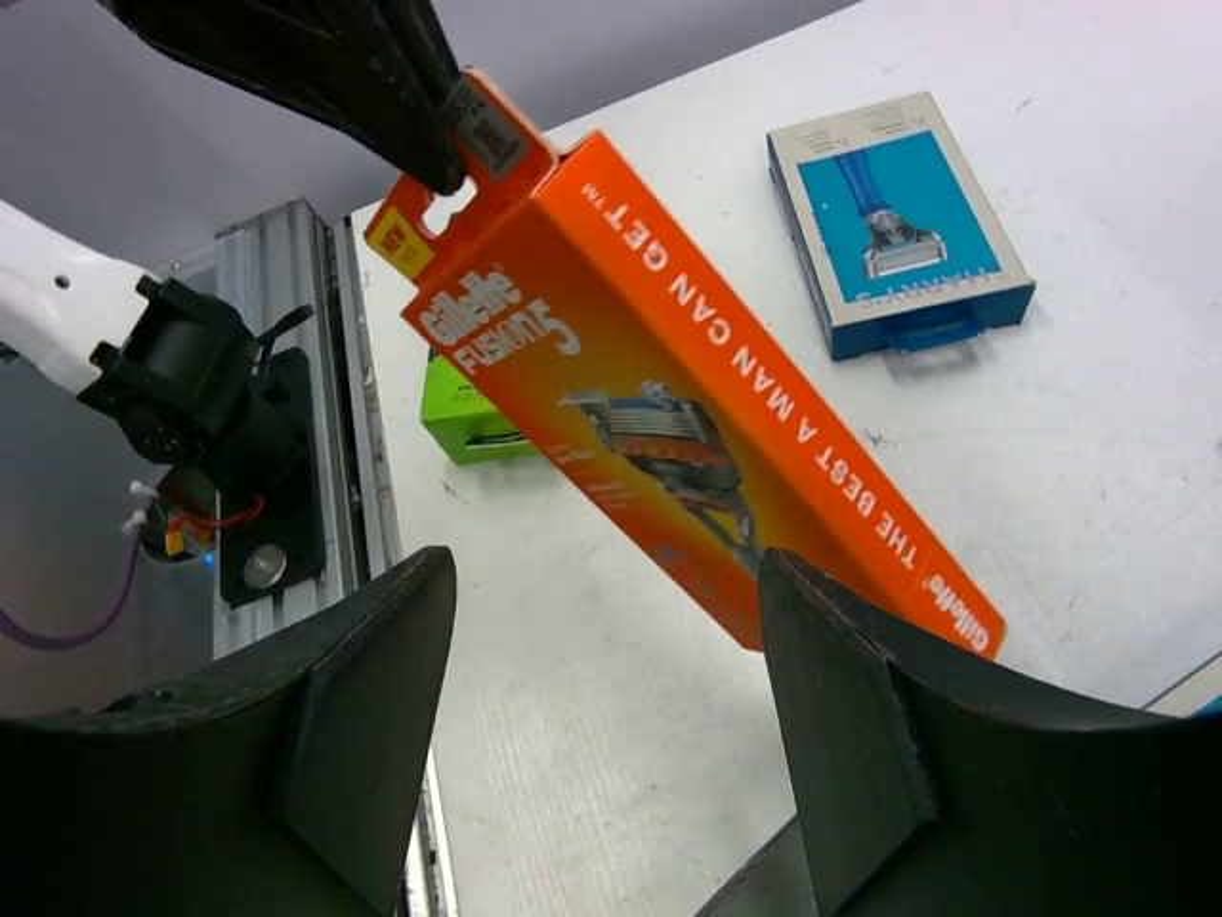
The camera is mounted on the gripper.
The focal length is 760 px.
- If the image were rotated by two quarter turns, would the blue pack at 905,253 sit on the left or right?
= left
- Under the convention that brightness falls off with distance from the lens in a depth image, which object shows up more dimly, the blue pack at 905,253 or the orange pack at 566,295?
= the blue pack
- To push the blue pack at 905,253 toward the orange pack at 566,295, should I put my hand on the left or right side of the blue pack at 905,253, as seen from the camera?
= right
